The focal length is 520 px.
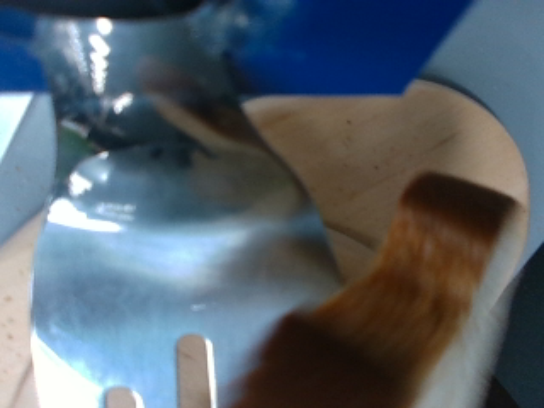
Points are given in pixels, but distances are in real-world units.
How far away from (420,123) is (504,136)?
29mm

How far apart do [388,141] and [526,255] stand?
87mm

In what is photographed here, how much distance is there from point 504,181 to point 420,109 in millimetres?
39

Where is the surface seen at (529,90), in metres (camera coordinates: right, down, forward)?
(0.081, -0.036, 0.170)

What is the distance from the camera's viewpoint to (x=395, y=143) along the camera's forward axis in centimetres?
15.2

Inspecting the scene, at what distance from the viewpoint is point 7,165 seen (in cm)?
15.0

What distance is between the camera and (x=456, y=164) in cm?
15.9

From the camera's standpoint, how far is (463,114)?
0.153m

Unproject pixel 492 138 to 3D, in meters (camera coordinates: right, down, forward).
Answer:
(0.064, -0.019, 0.158)

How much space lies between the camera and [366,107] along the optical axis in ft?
0.478

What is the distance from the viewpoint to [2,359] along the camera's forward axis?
0.497 ft

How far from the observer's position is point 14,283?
5.62 inches

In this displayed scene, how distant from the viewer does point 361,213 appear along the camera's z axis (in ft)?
0.519

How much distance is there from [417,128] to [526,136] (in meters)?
0.051

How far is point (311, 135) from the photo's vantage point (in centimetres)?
14.5

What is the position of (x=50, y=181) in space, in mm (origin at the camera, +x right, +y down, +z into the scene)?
(-67, -6, 154)

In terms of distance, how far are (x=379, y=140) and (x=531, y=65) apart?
0.060m

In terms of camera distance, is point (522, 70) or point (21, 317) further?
point (522, 70)

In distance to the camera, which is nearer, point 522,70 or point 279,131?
point 279,131
